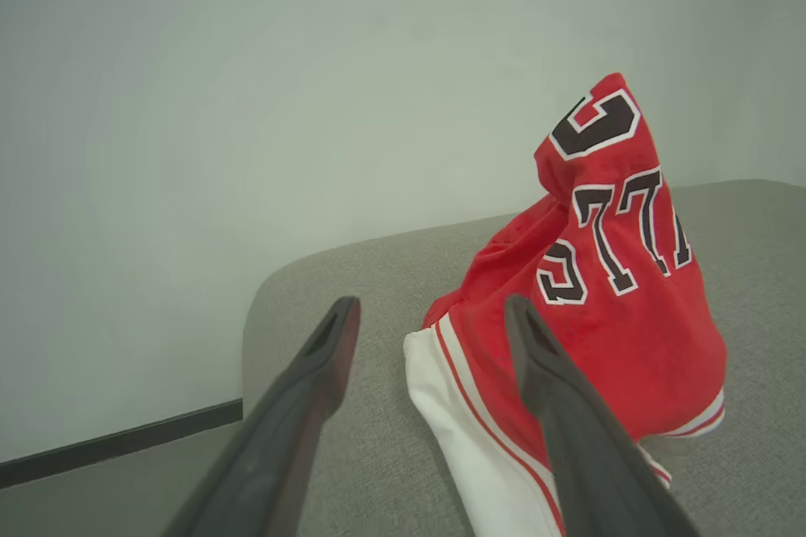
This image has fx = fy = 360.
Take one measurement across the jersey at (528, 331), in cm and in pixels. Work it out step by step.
True size ≈ 16.5 cm
Edge pixels: (408, 390), (693, 252)
Size in the image = √((693 − 408)² + (390 − 252)²) = 317 px
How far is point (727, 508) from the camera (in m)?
0.188
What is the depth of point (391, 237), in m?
0.417
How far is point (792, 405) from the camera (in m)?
0.243
